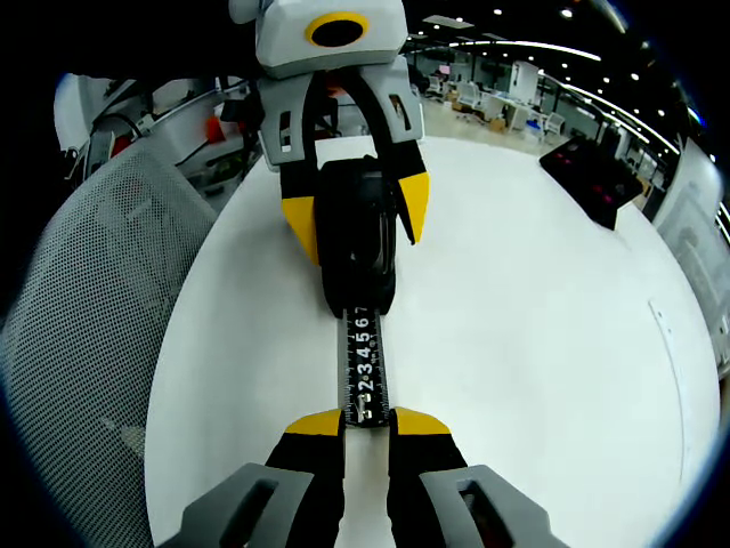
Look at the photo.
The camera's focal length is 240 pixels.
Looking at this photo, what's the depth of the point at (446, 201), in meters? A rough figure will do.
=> 0.25 m
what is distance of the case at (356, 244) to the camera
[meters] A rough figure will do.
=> 0.13 m
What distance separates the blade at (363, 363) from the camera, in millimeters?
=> 131 mm
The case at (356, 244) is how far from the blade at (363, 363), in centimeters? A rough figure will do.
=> 7 cm
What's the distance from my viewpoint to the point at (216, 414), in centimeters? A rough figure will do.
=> 12 cm
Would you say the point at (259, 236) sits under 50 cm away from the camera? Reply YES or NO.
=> YES
